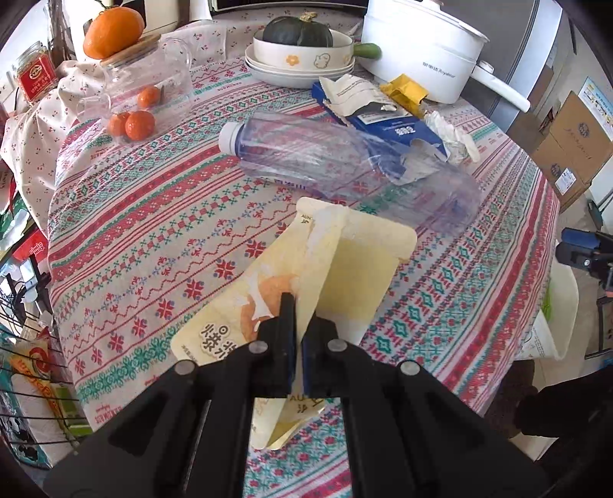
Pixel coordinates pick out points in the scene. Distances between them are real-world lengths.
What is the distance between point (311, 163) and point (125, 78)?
0.342 m

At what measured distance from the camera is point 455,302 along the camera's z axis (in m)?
0.165

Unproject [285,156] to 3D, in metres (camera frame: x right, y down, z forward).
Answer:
(-0.008, -0.063, 0.167)

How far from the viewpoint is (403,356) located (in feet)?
0.475

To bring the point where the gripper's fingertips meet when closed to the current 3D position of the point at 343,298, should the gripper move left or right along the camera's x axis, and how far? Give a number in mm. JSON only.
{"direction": "right", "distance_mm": 24}

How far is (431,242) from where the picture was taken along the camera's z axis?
190 mm

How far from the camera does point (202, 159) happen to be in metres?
0.221

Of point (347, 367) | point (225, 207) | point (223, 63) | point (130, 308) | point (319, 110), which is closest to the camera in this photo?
point (347, 367)

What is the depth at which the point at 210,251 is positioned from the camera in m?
0.176

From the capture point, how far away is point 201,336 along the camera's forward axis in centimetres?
10.7

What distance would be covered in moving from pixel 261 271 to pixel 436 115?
26.1cm

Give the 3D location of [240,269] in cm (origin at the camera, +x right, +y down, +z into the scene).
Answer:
(-4.2, 2.1, 17.1)

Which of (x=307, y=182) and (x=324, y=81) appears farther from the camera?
(x=324, y=81)

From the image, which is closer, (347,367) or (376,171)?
(347,367)

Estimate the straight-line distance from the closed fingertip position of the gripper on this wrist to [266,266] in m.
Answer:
0.027

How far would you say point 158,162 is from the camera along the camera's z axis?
0.219 m

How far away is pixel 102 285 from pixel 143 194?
0.326 feet

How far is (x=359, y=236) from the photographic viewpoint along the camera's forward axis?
4.65 inches

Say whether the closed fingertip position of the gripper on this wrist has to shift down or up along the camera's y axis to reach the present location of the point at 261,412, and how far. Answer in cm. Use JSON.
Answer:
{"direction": "down", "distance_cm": 5.7}

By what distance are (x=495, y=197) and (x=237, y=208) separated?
0.314 metres

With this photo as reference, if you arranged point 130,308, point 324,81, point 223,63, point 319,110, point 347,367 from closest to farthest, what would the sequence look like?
point 347,367 < point 130,308 < point 324,81 < point 319,110 < point 223,63

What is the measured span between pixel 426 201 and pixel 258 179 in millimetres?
148

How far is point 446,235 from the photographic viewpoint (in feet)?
0.639

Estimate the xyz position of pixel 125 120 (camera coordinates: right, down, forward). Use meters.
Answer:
(-0.221, -0.155, 0.215)

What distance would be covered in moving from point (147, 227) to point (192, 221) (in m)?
0.046

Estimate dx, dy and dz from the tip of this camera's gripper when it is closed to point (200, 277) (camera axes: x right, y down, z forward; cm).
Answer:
(-7.2, -0.7, 3.5)

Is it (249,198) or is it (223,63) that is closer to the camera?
(249,198)
